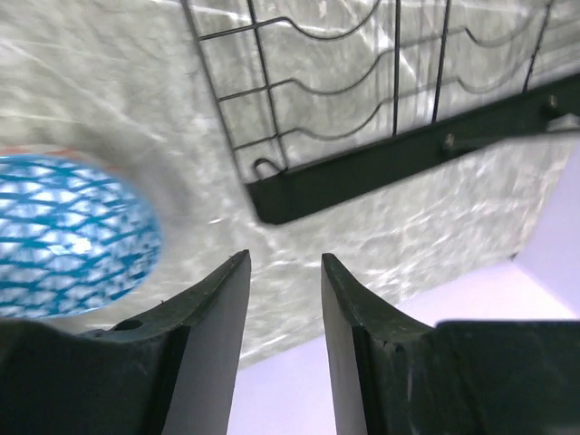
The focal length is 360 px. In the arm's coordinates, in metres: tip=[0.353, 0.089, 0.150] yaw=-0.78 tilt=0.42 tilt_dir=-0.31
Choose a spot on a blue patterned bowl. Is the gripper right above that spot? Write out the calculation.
Blue patterned bowl: at (82, 237)
Spot straight below the gripper: (219, 125)
Error right in the picture ~ -0.108 m
Error up in the picture ~ -0.057 m
Picture right, in the arm's axes = (cos(yaw), sin(yaw)) = (cos(-0.78), sin(-0.78)) = (0.711, -0.703)
Picture up, in the arm's axes = (-sin(yaw), cos(yaw)) = (0.703, 0.711)
Move = error right * picture right + error up * picture up = -0.108 * (0.711, -0.703) + (-0.057) * (0.703, 0.711) = (-0.117, 0.035) m
New position = tip + move = (0.353, 0.089) + (-0.117, 0.035) = (0.236, 0.124) m
Distance to move = sqrt((-0.117)**2 + 0.035**2) = 0.122 m
Lined up (within 0.02 m)? 0.122 >= 0.02, so no
